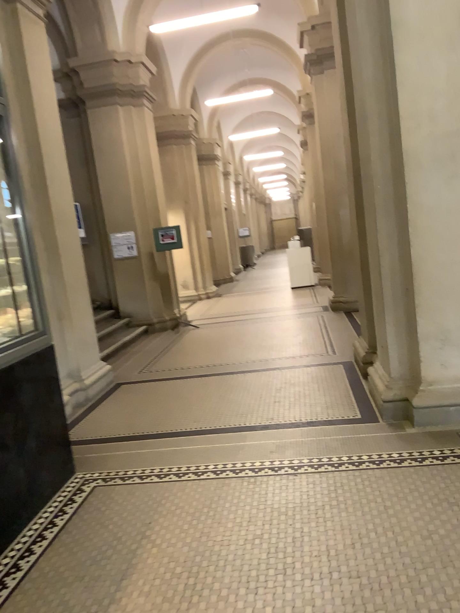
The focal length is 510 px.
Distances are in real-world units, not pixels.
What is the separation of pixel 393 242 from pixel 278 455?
1.69m

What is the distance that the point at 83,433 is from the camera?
13.9 ft

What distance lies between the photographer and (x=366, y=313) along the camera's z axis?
419cm

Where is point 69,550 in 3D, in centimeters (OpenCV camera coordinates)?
(-83, 126, 261)

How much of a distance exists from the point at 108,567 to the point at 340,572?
3.57 feet

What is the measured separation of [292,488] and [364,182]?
7.23 ft

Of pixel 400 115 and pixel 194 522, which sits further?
pixel 400 115

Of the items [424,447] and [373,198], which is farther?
[373,198]

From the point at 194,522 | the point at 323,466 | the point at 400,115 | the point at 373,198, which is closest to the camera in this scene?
the point at 194,522

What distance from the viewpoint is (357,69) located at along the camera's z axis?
3635mm

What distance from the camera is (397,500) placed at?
2660 mm

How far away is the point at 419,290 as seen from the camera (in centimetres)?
349

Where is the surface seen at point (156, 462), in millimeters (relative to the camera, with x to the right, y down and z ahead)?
(-524, 1097, 3545)

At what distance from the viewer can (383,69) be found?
3.42 m

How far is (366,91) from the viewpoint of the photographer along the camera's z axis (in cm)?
356

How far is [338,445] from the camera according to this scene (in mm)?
3420

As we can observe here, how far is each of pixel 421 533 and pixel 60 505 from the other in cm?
204

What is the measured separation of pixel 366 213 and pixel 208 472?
2163 mm

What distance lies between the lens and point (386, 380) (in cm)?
382

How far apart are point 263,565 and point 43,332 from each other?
2.06 meters

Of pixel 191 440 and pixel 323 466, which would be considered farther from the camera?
pixel 191 440

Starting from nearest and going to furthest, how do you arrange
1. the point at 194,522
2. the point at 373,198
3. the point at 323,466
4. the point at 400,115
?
the point at 194,522, the point at 323,466, the point at 400,115, the point at 373,198

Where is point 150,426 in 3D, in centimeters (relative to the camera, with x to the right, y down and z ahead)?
(-66, 101, 423)
